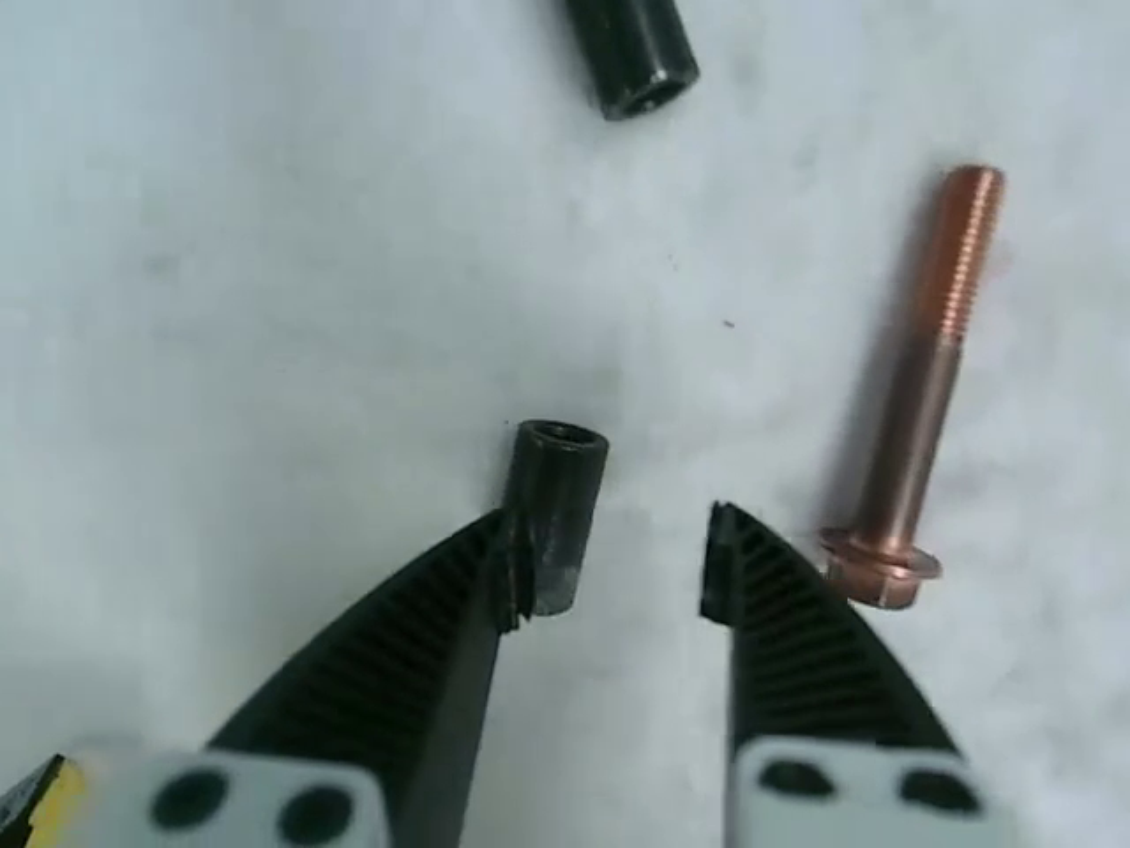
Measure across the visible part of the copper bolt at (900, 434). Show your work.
Real size ≈ 7.0 cm
Opposite edges: (872, 604), (943, 178)
Apparent size = √((943 − 872)² + (604 − 178)²) = 432 px
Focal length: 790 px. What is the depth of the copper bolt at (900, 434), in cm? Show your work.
Depth = focal length × real size / apparent size = 790 × 7.0 / 432 = 12.8 cm
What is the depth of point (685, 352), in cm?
14.4
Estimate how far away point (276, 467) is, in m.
0.168
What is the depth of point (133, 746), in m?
0.187
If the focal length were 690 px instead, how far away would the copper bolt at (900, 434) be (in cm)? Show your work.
Depth = focal length × real size / apparent size = 690 × 7.0 / 432 = 11.2 cm
